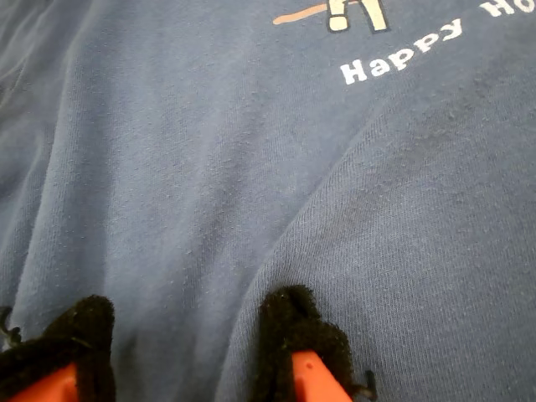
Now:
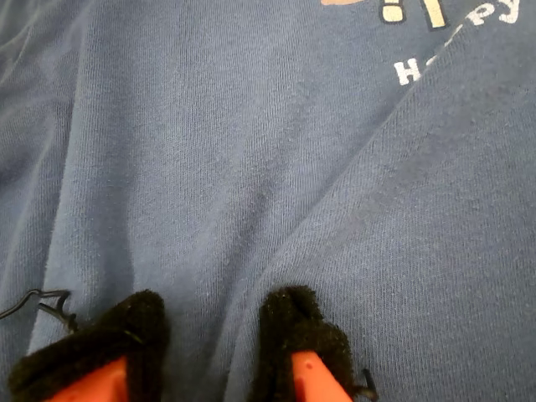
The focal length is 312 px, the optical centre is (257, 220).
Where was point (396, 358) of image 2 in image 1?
moved
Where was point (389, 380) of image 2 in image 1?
moved
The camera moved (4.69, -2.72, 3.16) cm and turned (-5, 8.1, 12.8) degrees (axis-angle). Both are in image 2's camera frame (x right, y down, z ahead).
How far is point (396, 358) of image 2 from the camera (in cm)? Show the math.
Same point in image 1: it moved, so can't triangulate
Depth ≈ 9.7 cm
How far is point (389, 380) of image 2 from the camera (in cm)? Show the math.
Same point in image 1: it moved, so can't triangulate
Depth ≈ 9.8 cm
